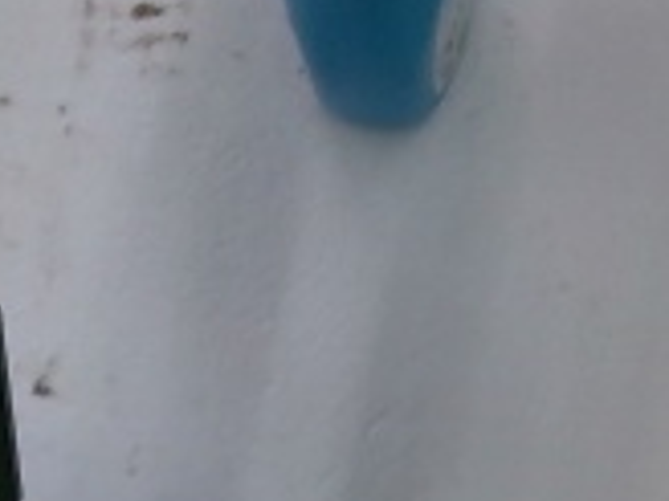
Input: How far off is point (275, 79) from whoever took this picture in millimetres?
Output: The camera is 305 mm from point (275, 79).
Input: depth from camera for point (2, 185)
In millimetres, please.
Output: That's 311 mm.
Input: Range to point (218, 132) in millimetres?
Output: Roughly 305 mm.
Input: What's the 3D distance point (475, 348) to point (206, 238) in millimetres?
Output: That's roughly 97 mm.
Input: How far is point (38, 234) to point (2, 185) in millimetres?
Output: 23 mm
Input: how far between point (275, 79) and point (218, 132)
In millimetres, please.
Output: Somewhere around 26 mm.
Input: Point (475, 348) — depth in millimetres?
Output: Roughly 285 mm.
